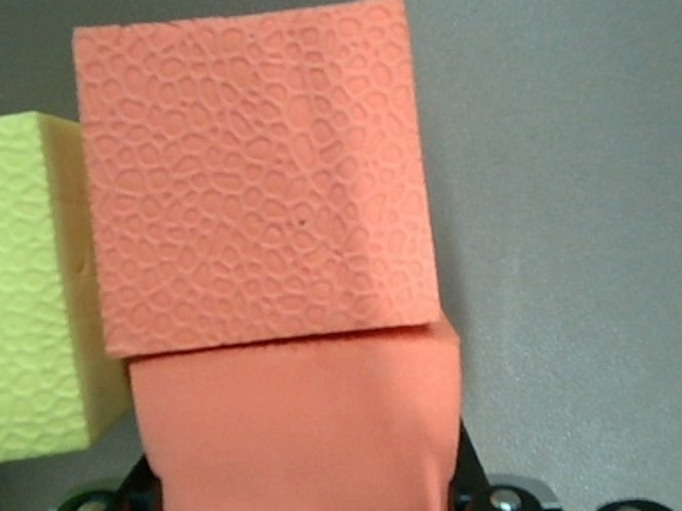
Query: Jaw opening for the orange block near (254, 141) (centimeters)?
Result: Looks like 5.8 cm.
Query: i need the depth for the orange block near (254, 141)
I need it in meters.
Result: Roughly 0.119 m from the viewpoint.
